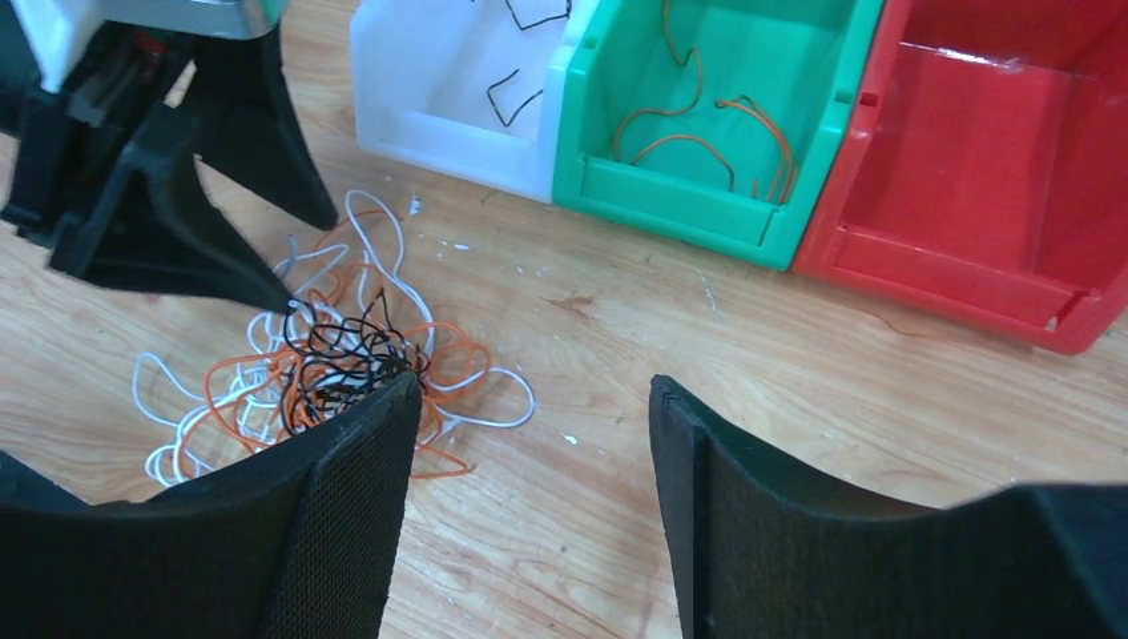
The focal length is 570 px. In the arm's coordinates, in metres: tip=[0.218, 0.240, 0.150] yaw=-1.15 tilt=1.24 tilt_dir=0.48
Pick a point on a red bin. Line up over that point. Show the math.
Red bin: at (969, 222)
Going straight down, the gripper lands at: (590, 459)
Error right in the picture ≈ 0.194 m
Error up in the picture ≈ 0.113 m
Picture right, in the arm's axes = (cos(yaw), sin(yaw)) = (cos(-1.15), sin(-1.15)) = (0.408, -0.913)
Picture up, in the arm's axes = (-sin(yaw), cos(yaw)) = (0.913, 0.408)
Move = error right × picture right + error up × picture up = 0.194 × (0.408, -0.913) + 0.113 × (0.913, 0.408) = (0.182, -0.131) m
Goal = tip + move = (0.218, 0.240) + (0.182, -0.131) = (0.400, 0.109) m
Length of the move = √(0.182² + (-0.131)²) = 0.224 m
Lined up to begin with (within 0.02 m)? 0.224 ≥ 0.02, so no
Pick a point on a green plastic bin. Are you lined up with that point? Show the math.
Green plastic bin: at (785, 49)
Going straight down, the gripper lands at: (590, 459)
Error right in the picture ≈ 0.120 m
Error up in the picture ≈ 0.231 m
Picture right, in the arm's axes = (cos(yaw), sin(yaw)) = (cos(-1.15), sin(-1.15)) = (0.408, -0.913)
Picture up, in the arm's axes = (-sin(yaw), cos(yaw)) = (0.913, 0.408)
Move = error right × picture right + error up × picture up = 0.120 × (0.408, -0.913) + 0.231 × (0.913, 0.408) = (0.260, -0.015) m
Goal = tip + move = (0.218, 0.240) + (0.260, -0.015) = (0.478, 0.225) m
Length of the move = √(0.260² + (-0.015)²) = 0.260 m
Lined up (within 0.02 m)? 0.260 ≥ 0.02, so no
